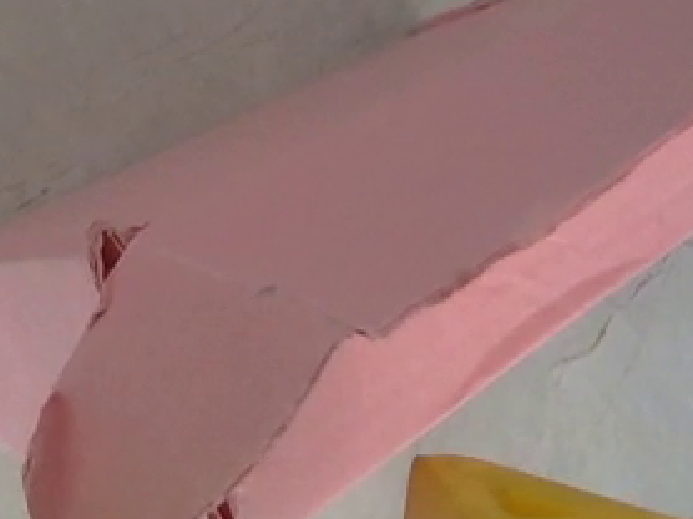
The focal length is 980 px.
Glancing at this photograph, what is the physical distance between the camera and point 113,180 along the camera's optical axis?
20.6 cm

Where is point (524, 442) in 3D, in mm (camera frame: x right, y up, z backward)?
(47, -49, -286)

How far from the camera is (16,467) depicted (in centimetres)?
20.1

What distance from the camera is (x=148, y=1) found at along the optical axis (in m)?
0.22

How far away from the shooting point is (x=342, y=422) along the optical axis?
0.12m

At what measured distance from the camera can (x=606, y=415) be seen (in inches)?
12.02

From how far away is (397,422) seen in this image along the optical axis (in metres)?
0.13

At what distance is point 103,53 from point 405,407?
0.407 ft

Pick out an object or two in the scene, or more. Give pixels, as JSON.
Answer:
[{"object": "top panel", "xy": [512, 113]}]

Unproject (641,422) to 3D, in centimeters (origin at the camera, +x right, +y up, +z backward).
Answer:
(8.5, -4.7, -31.4)

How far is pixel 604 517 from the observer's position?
0.08 m

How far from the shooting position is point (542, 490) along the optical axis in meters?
0.09
